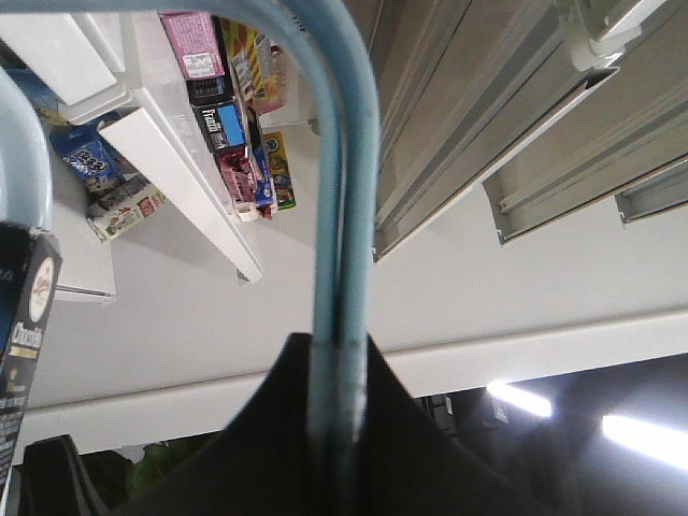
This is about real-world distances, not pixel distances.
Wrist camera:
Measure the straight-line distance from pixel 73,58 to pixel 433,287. 1.19 m
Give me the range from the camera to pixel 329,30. 0.08 m
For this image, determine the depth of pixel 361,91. 0.09 m
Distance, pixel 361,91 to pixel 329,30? 0.01 m
